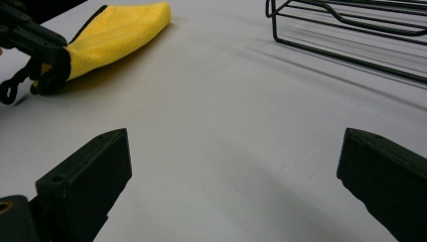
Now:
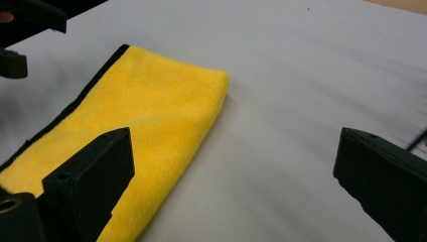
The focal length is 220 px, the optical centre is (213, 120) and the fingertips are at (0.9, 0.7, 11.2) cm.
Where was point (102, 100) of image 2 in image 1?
[89, 34]
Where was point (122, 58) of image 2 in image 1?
[103, 12]
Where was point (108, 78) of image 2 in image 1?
[93, 24]
